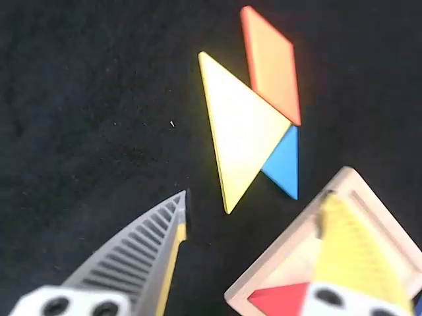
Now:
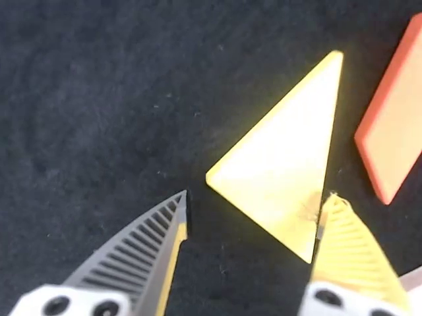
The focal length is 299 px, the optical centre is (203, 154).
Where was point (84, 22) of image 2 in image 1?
[52, 14]
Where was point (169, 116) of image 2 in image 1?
[117, 73]
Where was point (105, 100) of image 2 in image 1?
[70, 66]
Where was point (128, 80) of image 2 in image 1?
[85, 50]
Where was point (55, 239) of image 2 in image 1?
[33, 193]
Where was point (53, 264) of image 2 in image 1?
[31, 221]
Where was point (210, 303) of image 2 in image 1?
hidden
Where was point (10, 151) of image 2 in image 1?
out of view
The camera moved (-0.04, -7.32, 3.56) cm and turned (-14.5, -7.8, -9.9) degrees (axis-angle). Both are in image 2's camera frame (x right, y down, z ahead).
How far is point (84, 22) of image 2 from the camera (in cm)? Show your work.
Match in image 1: (52, 14)
Lens distortion: small
Corrected for the turn = (52, 14) rotated by (14.5, 7.8, 9.9) degrees = (114, -106)
Disparity in y = -106 - 22 = -128 px
Pixels from centre = -106 - 154 = -260 px
Depth = (focal length * move down - pixels from centre * move ahead) / disparity = (299 * (-7.32) - (-260) * 3.56) / (-128) = (-2188.68 - (-925.6)) / (-128) = -1263.08 / (-128) = 9.9 cm
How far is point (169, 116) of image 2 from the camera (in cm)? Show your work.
Match in image 1: (117, 73)
Lens distortion: small
Corrected for the turn = (117, 73) rotated by (14.5, 7.8, 9.9) degrees = (176, -24)
Disparity in y = -24 - 116 = -140 px
Pixels from centre = -24 - 154 = -178 px
Depth = (focal length * move down - pixels from centre * move ahead) / disparity = (299 * (-7.32) - (-178) * 3.56) / (-140) = (-2188.68 - (-633.68)) / (-140) = -1555 / (-140) = 11.1 cm
